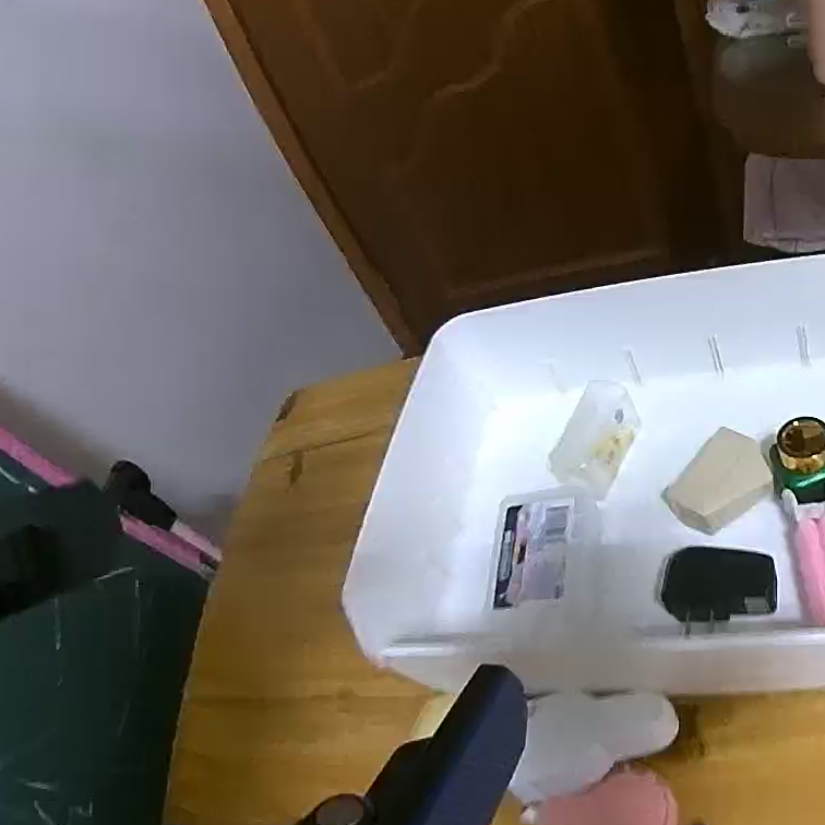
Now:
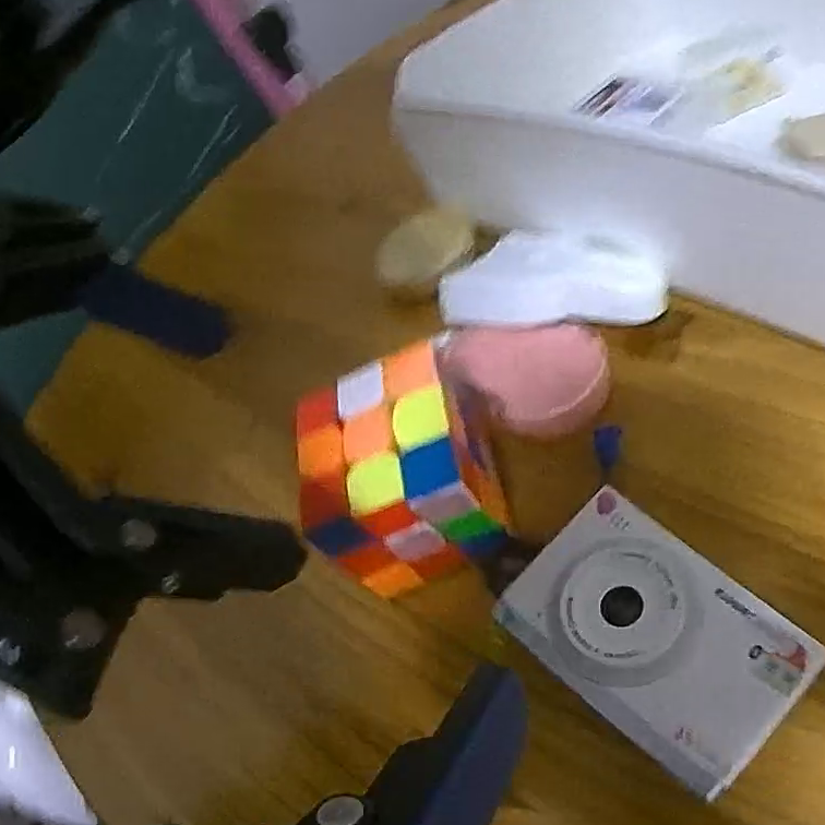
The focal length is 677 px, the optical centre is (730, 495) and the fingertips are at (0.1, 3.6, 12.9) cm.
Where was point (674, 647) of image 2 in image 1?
out of view
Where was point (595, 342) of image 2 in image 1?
[649, 775]
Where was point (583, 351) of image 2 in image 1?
[647, 789]
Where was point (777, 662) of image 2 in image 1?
out of view
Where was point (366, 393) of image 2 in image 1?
out of view
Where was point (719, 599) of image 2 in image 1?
out of view
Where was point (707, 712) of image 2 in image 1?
out of view
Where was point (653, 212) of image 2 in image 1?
[629, 665]
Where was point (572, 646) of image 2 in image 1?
out of view
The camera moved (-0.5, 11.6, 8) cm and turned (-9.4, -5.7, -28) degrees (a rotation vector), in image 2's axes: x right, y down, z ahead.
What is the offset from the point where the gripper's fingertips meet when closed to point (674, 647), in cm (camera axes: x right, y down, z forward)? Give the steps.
Same point in image 1: out of view, so can't triangulate
Estimated depth ≈ 18.8 cm
Right of the camera = (x - centre x) · depth / focal length = (674 - 730) · 18.8 / 677 = -1.6 cm
Down from the camera = (y - centre y) · depth / focal length = (647 - 495) · 18.8 / 677 = 4.2 cm
From the fingertips = (right, down, depth) - fingertips = (-1.6, 4.2, 18.8) - (0.1, 3.6, 12.9) = (-1.7, 0.6, 5.9) cm
Between the fingers? no
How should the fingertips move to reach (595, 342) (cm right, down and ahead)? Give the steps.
Same point in image 1: (649, 775)
Lens distortion: too large to triangulate
Estimated depth ≈ 24.8 cm
Right of the camera ≈ -5.1 cm
Down from the camera ≈ -5.8 cm
From the fingertips = (right, down, depth) - fingertips = (-5.1, -5.8, 24.8) - (0.1, 3.6, 12.9) = (-5.2, -9.4, 11.9) cm
Between the fingers? no
